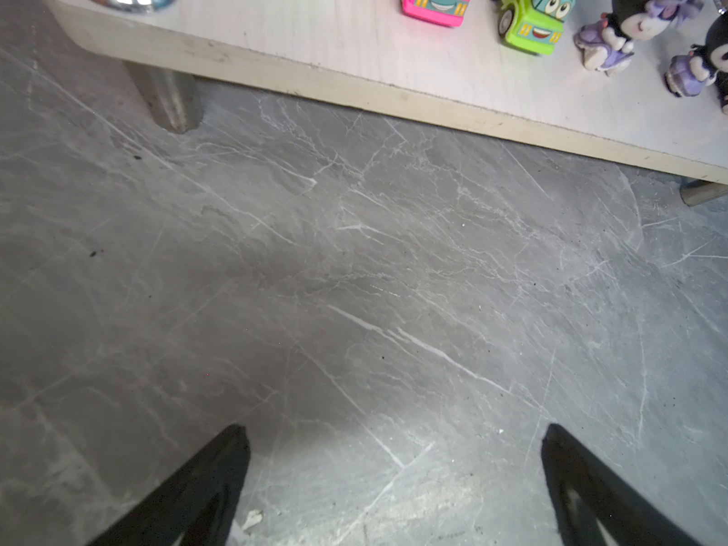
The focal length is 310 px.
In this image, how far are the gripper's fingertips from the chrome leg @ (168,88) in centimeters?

15.6

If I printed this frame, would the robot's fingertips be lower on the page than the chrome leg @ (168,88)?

yes

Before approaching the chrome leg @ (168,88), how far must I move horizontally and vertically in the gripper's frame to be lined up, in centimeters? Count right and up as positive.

-9.4, 9.3

